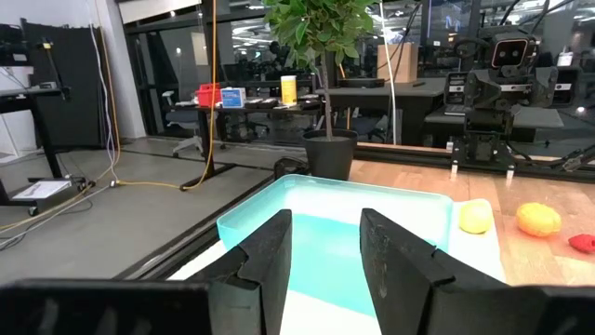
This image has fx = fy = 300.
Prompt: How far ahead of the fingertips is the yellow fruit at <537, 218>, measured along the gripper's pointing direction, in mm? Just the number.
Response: 269

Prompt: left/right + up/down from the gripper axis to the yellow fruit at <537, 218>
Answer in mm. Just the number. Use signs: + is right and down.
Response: 317, 147

